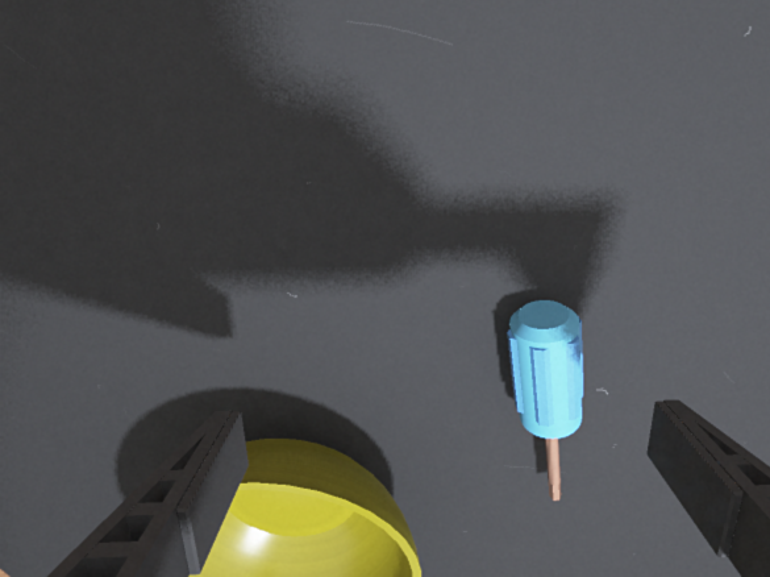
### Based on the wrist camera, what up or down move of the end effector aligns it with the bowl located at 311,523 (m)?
down by 0.095

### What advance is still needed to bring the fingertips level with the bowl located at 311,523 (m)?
0.064

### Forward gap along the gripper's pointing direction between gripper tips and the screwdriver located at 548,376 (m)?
0.028

